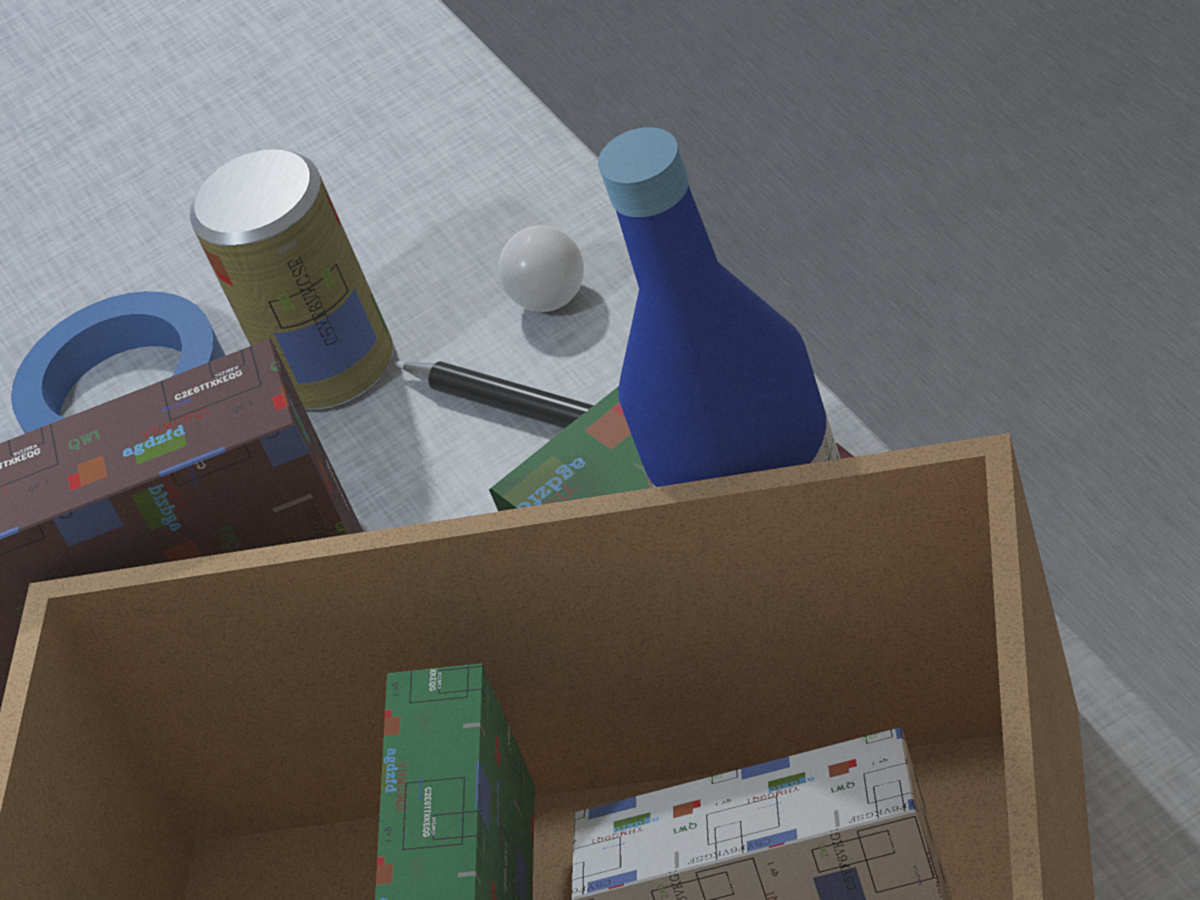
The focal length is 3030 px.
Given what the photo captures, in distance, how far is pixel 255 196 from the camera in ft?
4.740

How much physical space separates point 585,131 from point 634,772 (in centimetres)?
156.4

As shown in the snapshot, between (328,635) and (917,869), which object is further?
(328,635)

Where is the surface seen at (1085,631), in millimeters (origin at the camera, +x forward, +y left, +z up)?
(2231, -357, -134)

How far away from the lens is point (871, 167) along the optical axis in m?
2.649

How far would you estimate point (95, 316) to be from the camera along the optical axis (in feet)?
5.163

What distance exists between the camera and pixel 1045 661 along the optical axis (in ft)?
3.746

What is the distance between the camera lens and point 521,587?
3.948ft

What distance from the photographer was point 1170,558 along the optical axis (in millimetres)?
2257

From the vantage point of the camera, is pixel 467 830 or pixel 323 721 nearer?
pixel 467 830

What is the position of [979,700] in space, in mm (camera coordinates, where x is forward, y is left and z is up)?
(1242, -156, -103)

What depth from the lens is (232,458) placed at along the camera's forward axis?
1.222 meters

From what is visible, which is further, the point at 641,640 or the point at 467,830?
the point at 641,640

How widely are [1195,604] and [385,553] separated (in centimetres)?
115.5

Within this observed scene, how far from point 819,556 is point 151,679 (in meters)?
0.286

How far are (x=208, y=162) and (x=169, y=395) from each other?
0.452 meters

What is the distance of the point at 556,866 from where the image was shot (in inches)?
50.10
